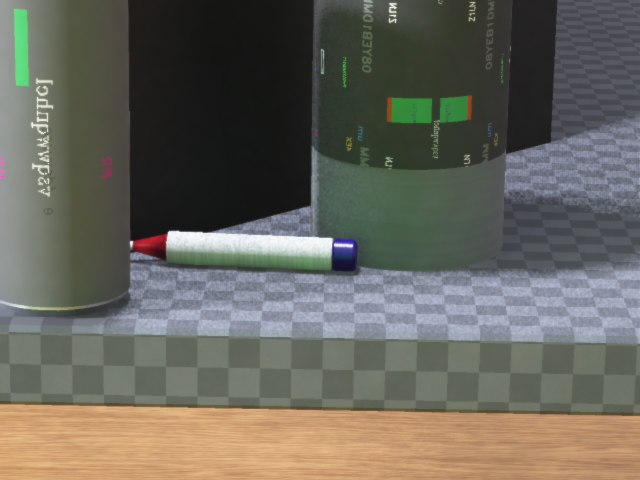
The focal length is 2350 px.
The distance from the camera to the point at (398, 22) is 86.6 centimeters.
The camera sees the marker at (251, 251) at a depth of 88.8 centimeters.
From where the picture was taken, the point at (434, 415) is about 262.3 centimeters away.
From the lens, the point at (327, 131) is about 89.5 centimeters away.
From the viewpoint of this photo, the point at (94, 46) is 80.9 centimeters away.
